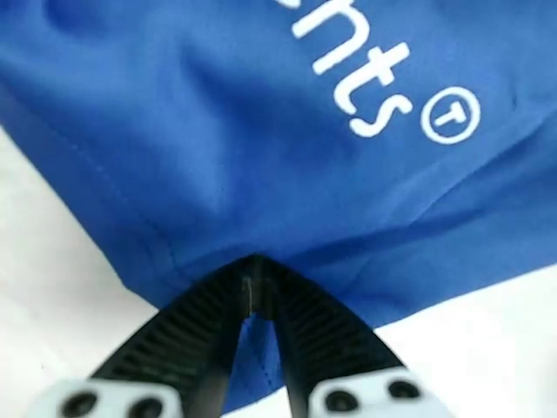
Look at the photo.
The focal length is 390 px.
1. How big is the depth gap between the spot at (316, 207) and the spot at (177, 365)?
About 3.9 centimetres further away.
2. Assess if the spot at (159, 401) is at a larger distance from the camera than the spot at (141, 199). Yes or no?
No.
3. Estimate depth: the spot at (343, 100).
11.3 centimetres, roughly.
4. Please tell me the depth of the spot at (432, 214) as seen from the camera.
12.9 centimetres.
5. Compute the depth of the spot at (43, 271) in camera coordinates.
Its depth is about 10.9 centimetres.
